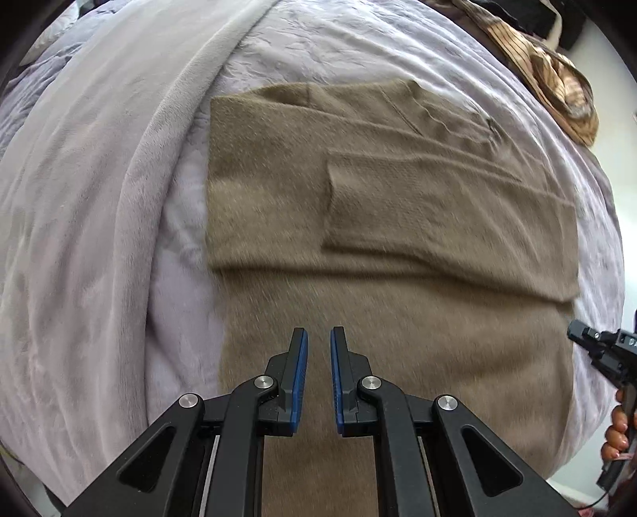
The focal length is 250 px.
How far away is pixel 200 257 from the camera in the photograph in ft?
0.489

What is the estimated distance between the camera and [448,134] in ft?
0.631

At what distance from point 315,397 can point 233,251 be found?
101 mm

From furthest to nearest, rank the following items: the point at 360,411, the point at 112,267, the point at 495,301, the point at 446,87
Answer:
the point at 446,87 → the point at 495,301 → the point at 112,267 → the point at 360,411

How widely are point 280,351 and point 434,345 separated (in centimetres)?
10.0

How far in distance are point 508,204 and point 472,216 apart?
68 mm

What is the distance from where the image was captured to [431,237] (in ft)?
0.544

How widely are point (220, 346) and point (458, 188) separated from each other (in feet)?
0.739

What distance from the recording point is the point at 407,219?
6.57 inches

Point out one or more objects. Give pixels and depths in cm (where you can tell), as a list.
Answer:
- thick grey blanket [99, 198]
- brown striped garment [557, 83]
- pale lilac bedspread [290, 52]
- tan knit sweater [378, 222]: 16.2 cm

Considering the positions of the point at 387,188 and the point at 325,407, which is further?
the point at 387,188

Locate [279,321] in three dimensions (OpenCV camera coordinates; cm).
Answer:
(-2.4, 3.0, 14.2)

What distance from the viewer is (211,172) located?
0.511 feet

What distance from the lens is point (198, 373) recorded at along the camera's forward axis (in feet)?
0.438

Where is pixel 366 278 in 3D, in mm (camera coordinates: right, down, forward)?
(30, 5, 155)

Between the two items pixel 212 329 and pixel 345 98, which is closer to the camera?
pixel 212 329

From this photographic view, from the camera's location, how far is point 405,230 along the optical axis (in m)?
0.164

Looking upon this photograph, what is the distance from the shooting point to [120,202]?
126mm
